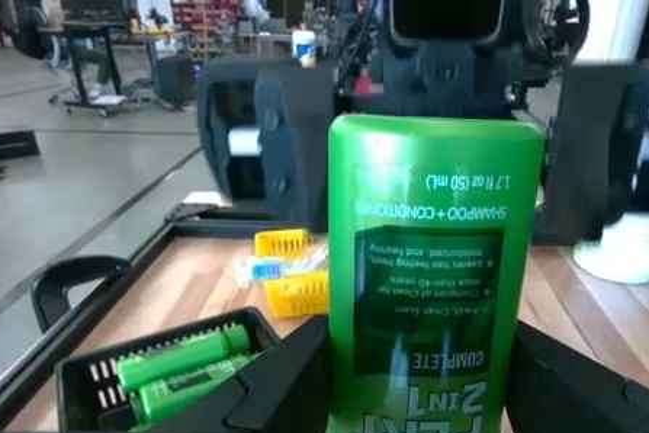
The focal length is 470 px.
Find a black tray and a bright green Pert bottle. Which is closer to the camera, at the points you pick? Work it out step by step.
Black tray: pixel (96, 409), depth ≈ 36.1 cm
Bright green Pert bottle: pixel (434, 176), depth ≈ 7.3 cm
Comparison: 7.3 < 36.1
Answer: bright green Pert bottle
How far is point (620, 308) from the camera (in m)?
0.53
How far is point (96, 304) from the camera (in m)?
0.49
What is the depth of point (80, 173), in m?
3.63
